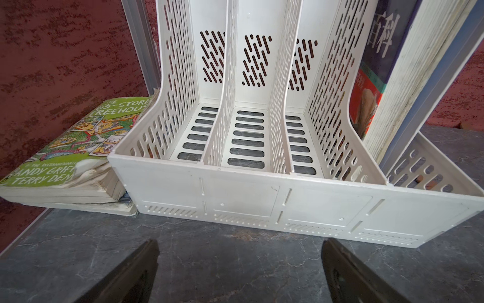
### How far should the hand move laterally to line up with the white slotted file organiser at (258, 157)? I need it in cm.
2.9 cm right

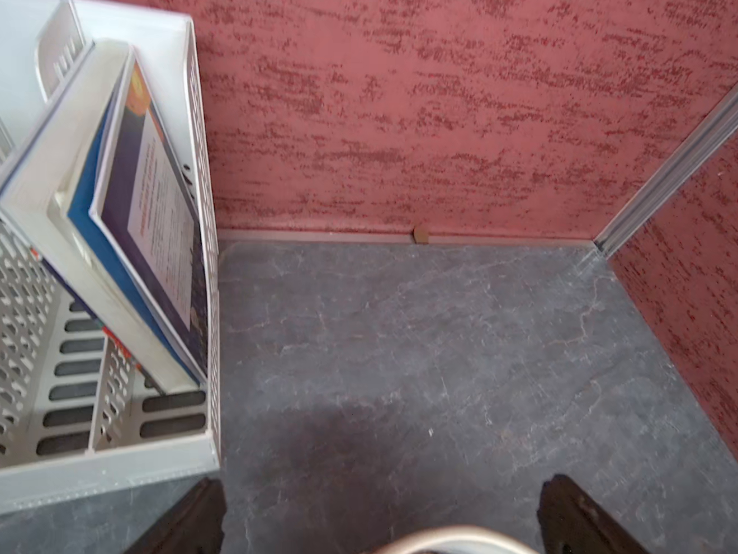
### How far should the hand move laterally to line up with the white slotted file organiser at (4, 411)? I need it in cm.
32.2 cm left

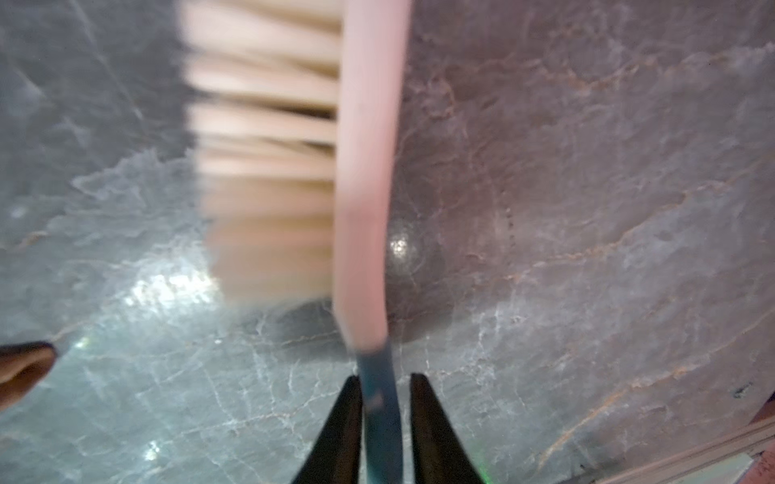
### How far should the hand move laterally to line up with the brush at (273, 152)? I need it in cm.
3.0 cm left

